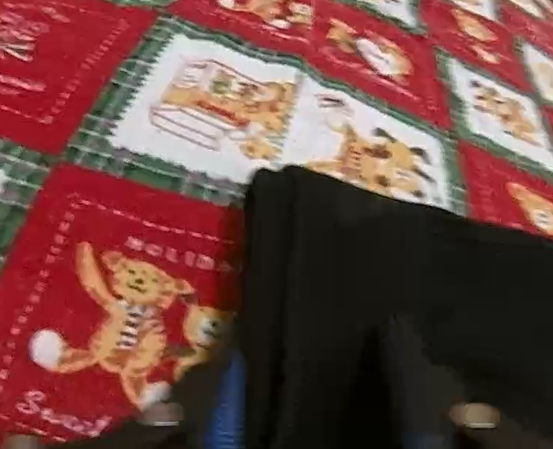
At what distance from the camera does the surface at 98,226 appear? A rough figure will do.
13 centimetres

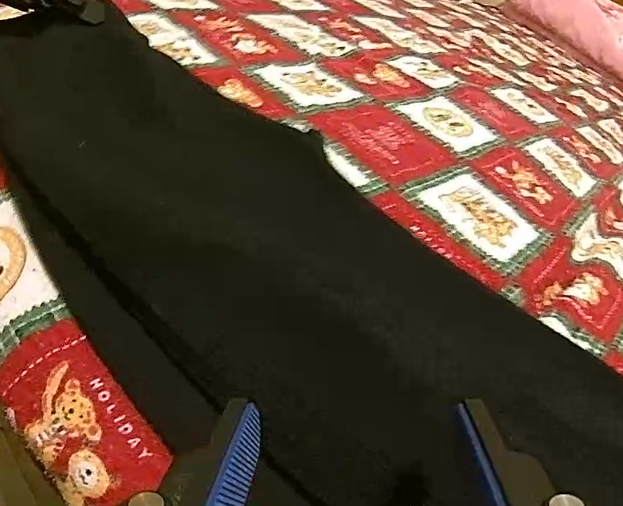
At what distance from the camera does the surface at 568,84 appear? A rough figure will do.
83 centimetres

